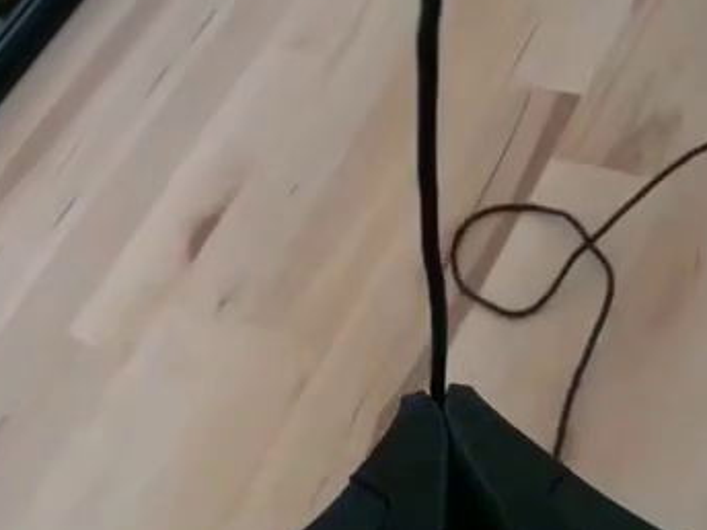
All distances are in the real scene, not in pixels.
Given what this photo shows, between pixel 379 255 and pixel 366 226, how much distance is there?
0.016 m

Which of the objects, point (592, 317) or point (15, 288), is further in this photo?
point (15, 288)

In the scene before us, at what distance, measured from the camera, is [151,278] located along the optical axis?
12.19 inches

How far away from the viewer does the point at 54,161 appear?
385 millimetres

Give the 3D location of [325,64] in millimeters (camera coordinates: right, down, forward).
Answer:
(-14, -98, 336)

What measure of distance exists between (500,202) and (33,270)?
0.238 metres

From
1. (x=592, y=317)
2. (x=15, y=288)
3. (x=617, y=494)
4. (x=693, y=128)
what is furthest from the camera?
(x=15, y=288)

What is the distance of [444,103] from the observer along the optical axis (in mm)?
293

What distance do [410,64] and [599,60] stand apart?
0.084 meters

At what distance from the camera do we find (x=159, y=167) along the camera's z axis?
0.346 meters

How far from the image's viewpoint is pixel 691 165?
0.769ft

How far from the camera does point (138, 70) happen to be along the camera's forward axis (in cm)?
39.6

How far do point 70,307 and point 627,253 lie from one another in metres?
0.249

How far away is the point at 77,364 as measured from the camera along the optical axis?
0.987 ft

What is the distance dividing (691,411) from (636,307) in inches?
1.51

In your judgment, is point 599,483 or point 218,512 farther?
point 218,512

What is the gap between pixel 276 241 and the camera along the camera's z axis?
0.954 ft

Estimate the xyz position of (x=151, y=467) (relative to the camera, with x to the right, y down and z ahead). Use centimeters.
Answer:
(-7.9, 8.0, 25.8)

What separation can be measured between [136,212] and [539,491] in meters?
0.301

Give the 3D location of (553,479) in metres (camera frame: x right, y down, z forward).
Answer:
(0.022, 0.024, 0.071)

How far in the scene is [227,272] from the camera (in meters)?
0.293

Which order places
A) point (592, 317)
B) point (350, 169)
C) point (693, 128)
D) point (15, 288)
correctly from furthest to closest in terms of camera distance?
point (15, 288) → point (350, 169) → point (693, 128) → point (592, 317)

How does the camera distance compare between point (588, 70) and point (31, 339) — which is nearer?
point (588, 70)
